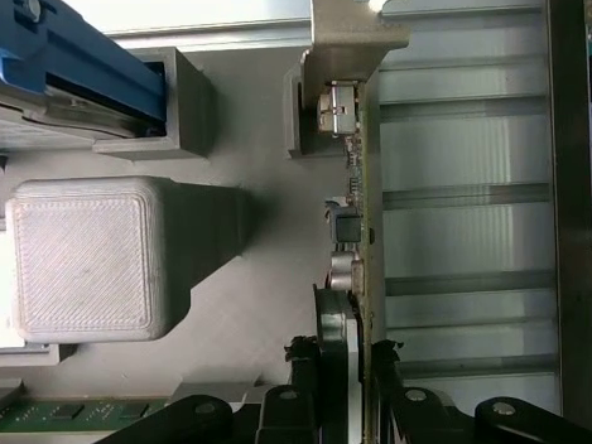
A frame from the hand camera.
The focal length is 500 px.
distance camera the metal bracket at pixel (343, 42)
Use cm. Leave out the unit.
11.6

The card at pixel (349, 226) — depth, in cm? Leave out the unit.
14.9

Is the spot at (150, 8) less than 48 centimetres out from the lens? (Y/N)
Y.

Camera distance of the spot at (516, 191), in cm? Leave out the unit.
22.0

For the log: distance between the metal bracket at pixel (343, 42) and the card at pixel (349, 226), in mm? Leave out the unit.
55

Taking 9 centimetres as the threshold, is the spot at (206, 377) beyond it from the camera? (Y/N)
Y.

